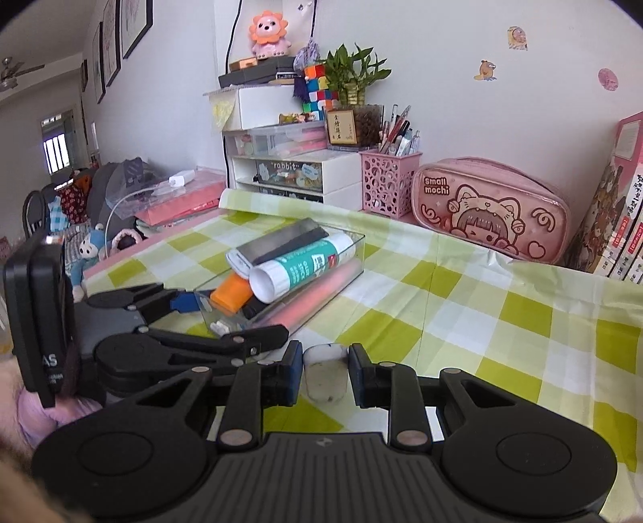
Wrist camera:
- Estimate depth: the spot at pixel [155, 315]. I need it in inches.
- The spot at pixel [155, 315] sits about 8.5 inches away.
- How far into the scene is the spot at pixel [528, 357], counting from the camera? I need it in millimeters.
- Looks like 202 millimeters.
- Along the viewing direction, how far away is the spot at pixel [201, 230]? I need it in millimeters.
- Its depth is about 470 millimeters.
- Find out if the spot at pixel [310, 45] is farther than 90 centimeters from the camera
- no
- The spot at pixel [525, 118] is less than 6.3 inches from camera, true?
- no
